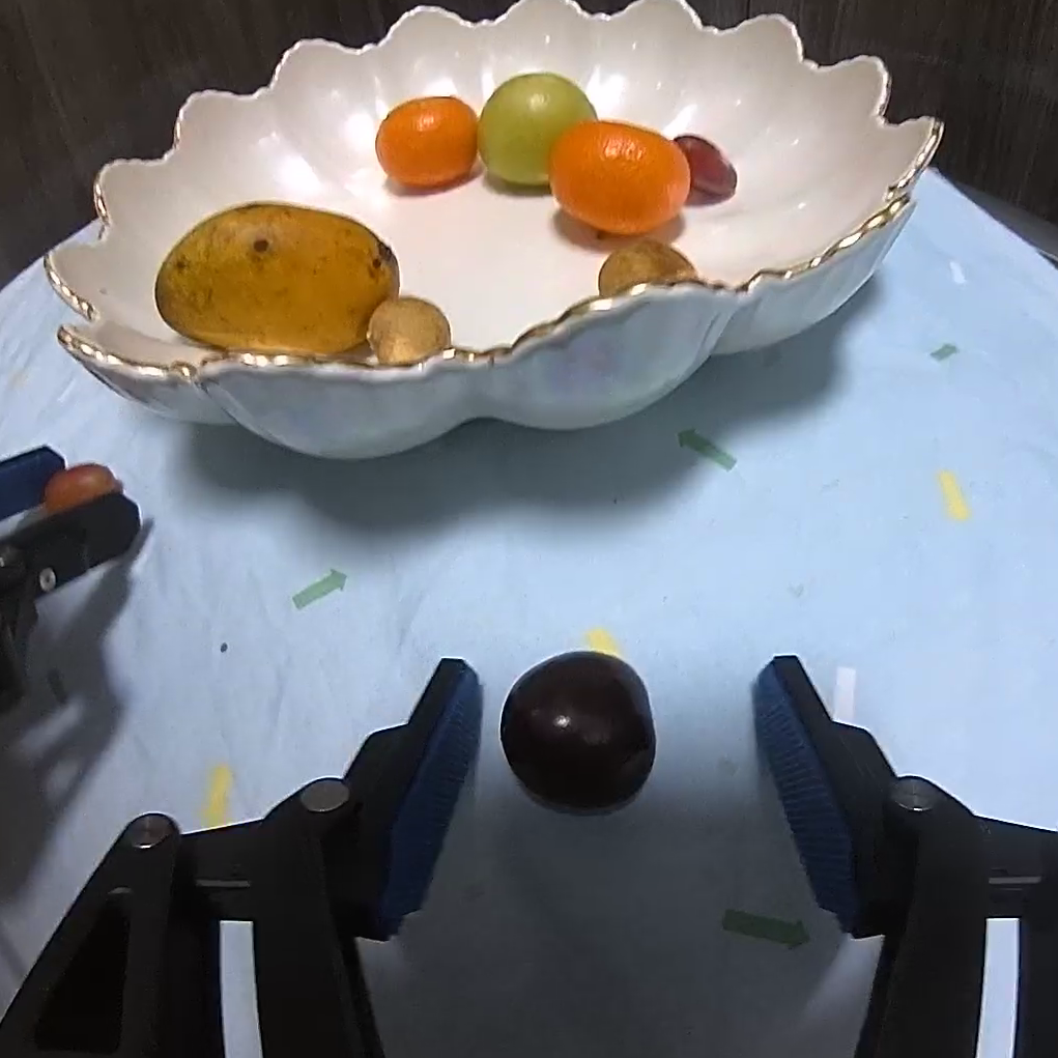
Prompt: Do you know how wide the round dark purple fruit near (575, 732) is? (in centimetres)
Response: 2.6

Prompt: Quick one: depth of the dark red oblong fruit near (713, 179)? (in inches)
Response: 8.3

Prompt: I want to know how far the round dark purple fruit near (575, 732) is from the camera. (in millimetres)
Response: 102

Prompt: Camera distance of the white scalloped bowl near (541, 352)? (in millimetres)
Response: 96

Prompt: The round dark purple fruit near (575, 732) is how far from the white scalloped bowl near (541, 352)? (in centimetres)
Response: 6.2

